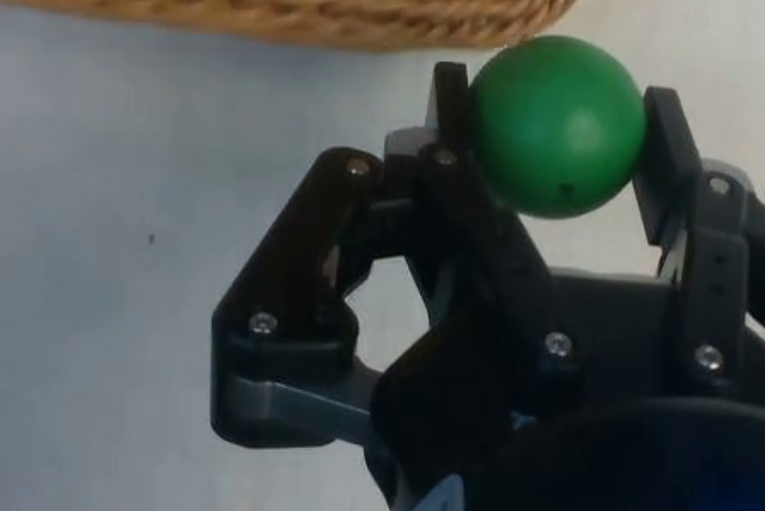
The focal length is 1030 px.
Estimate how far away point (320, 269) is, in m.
0.165
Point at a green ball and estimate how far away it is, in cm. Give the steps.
Position in the image: (559, 120)
Endpoints: (557, 36), (562, 215)
Span in the image = √((562 − 557)² + (215 − 36)²) = 179 px
True span ≈ 3.9 cm
Depth = focal length × true span ÷ span in the image = 1030 × 3.9 ÷ 179 = 22.4 cm
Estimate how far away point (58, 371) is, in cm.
39.3
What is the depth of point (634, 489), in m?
0.112
